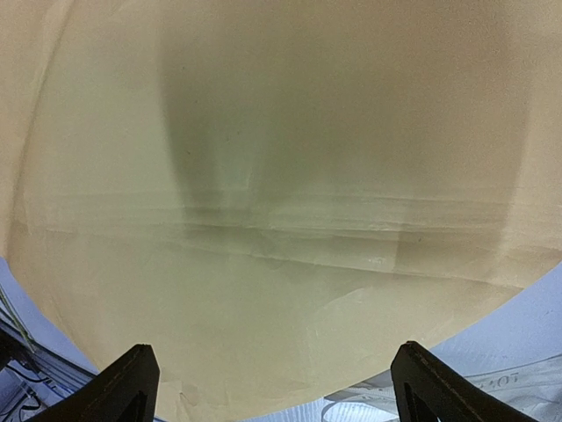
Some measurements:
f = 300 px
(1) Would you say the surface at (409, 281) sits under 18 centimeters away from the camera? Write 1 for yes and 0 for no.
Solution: 1
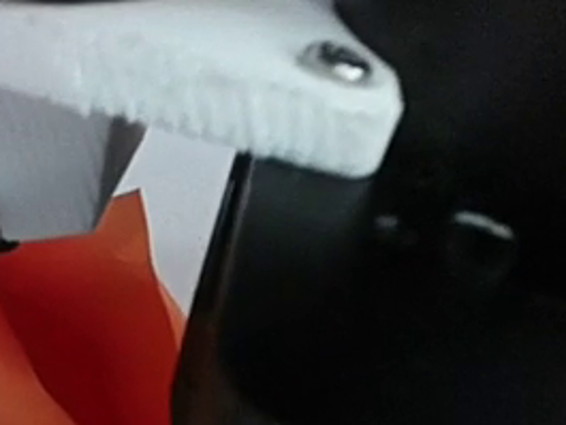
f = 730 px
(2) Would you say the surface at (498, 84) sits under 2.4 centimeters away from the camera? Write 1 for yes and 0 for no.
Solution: 0
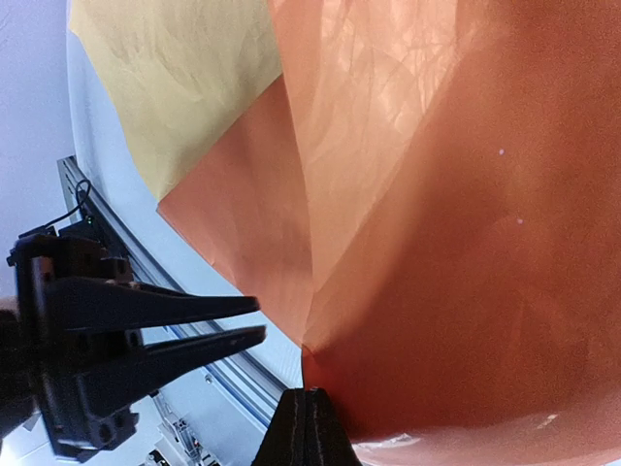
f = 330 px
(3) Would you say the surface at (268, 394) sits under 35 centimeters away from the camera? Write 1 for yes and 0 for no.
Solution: 1
